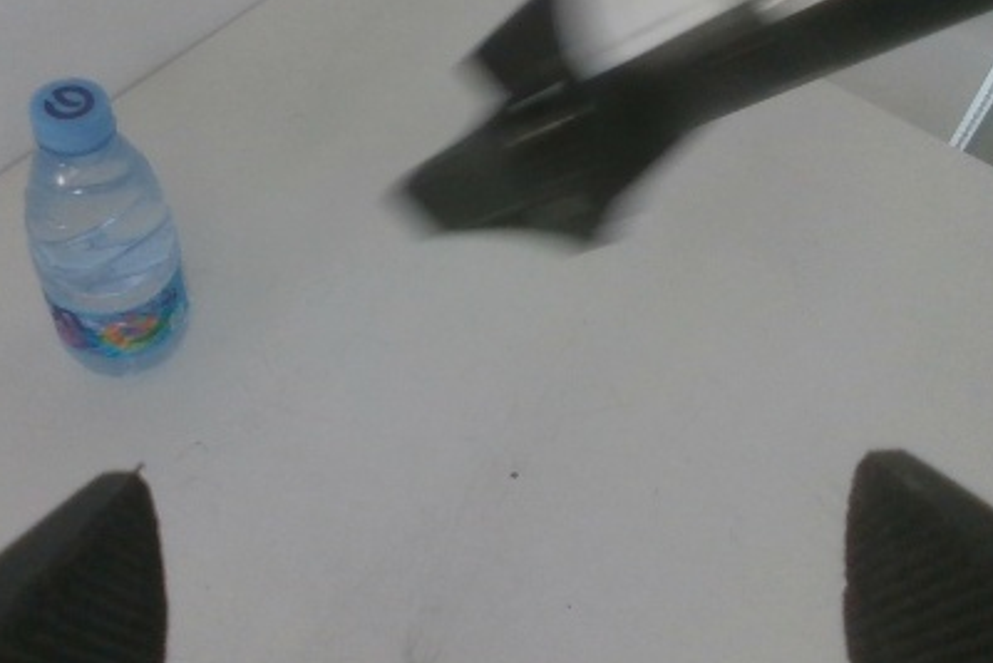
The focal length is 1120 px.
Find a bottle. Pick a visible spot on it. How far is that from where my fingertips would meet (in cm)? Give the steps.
Where the fingertips would meet: at (501, 552), depth ~ 11.9 cm
Bottle: at (107, 234), depth ~ 48.9 cm
Ahead = object depth - fingertip depth = 48.9 - 11.9 = 37.0 cm
Right of the fingertips ~ -15.8 cm
Down from the fingertips ~ -4.2 cm
Straight-line distance = sqrt(ahead**2 + right**2 + down**2) = sqrt(37.0**2 + (-15.8)**2 + (-4.2)**2) = 40.5 cm
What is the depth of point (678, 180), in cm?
67.5
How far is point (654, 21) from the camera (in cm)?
29.2
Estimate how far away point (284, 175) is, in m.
0.680
